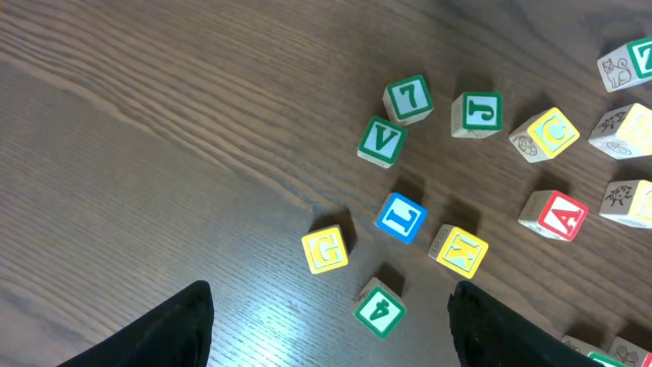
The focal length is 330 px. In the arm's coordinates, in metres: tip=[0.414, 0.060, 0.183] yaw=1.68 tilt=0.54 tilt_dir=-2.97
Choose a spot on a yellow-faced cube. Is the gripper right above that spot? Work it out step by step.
Yellow-faced cube: pixel (324, 249)
Going straight down, the gripper lands at: (334, 245)
Offset right in the image ≈ -0.007 m
Offset up in the image ≈ -0.002 m
Image right, in the arm's axes = (cos(yaw), sin(yaw)) = (cos(1.68), sin(1.68)) = (-0.109, 0.994)
Image up, in the arm's axes = (-sin(yaw), cos(yaw)) = (-0.994, -0.109)
Move = offset right * image right + offset up * image up = -0.007 * (-0.109, 0.994) + (-0.002) * (-0.994, -0.109) = (0.003, -0.007) m
New position = tip + move = (0.414, 0.060) + (0.003, -0.007) = (0.417, 0.053) m
Distance to move = sqrt(0.003^2 + (-0.007)^2) = 0.008 m
Lined up (within 0.02 m)? 0.008 < 0.02, so yes
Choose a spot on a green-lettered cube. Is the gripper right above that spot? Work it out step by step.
Green-lettered cube: pixel (476, 110)
Going straight down, the gripper lands at: (334, 245)
Offset right in the image ≈ 0.108 m
Offset up in the image ≈ 0.105 m
Image right, in the arm's axes = (cos(yaw), sin(yaw)) = (cos(1.68), sin(1.68)) = (-0.109, 0.994)
Image up, in the arm's axes = (-sin(yaw), cos(yaw)) = (-0.994, -0.109)
Move = offset right * image right + offset up * image up = 0.108 * (-0.109, 0.994) + 0.105 * (-0.994, -0.109) = (-0.116, 0.096) m
New position = tip + move = (0.414, 0.060) + (-0.116, 0.096) = (0.298, 0.156) m
Distance to move = sqrt((-0.116)^2 + 0.096^2) = 0.151 m
Lined up (within 0.02 m)? 0.151 >= 0.02, so no
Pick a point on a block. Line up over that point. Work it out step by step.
Block: pixel (546, 134)
Going straight down, the gripper lands at: (334, 245)
Offset right in the image ≈ 0.160 m
Offset up in the image ≈ 0.087 m
Image right, in the arm's axes = (cos(yaw), sin(yaw)) = (cos(1.68), sin(1.68)) = (-0.109, 0.994)
Image up, in the arm's axes = (-sin(yaw), cos(yaw)) = (-0.994, -0.109)
Move = offset right * image right + offset up * image up = 0.160 * (-0.109, 0.994) + 0.087 * (-0.994, -0.109) = (-0.104, 0.150) m
New position = tip + move = (0.414, 0.060) + (-0.104, 0.150) = (0.310, 0.210) m
Distance to move = sqrt((-0.104)^2 + 0.150^2) = 0.183 m
Lined up before the move (within 0.02 m)? 0.183 >= 0.02, so no
